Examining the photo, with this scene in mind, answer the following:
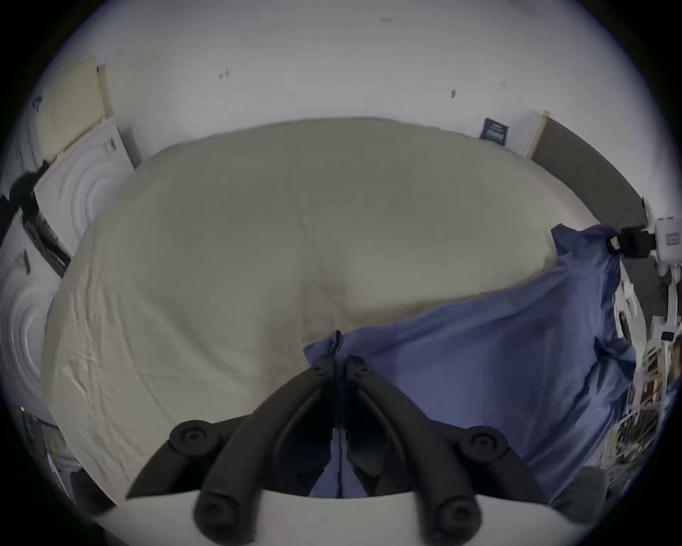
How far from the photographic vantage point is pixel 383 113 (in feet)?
2.220

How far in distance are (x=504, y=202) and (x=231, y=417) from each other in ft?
1.877

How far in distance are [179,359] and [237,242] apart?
0.517 feet

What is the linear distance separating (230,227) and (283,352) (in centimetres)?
19.2

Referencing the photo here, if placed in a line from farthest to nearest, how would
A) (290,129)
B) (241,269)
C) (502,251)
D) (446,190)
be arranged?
(290,129), (446,190), (502,251), (241,269)

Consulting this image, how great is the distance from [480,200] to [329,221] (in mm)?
306

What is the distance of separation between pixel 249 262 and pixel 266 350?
4.14 inches

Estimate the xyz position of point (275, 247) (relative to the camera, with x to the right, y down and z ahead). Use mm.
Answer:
(-79, -31, 231)

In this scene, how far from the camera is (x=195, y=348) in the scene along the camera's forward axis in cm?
16.0

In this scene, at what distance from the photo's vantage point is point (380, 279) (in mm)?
210

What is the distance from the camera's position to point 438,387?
0.137 metres

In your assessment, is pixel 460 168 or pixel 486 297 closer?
pixel 486 297

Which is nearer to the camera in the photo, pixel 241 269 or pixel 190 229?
pixel 241 269

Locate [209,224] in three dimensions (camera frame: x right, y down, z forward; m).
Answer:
(-0.199, -0.074, 0.256)

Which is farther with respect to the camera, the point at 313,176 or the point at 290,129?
the point at 290,129

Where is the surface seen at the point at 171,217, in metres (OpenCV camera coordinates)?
(-0.312, -0.103, 0.273)

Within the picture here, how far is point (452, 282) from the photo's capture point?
211 millimetres

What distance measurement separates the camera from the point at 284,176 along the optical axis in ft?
1.077

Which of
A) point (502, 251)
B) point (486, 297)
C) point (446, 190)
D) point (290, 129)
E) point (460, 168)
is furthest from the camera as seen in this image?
point (290, 129)

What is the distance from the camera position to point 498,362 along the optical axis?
0.145 meters

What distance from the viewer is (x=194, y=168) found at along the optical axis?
1.274 ft

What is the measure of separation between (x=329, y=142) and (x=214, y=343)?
0.502m

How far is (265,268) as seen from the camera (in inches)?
8.40
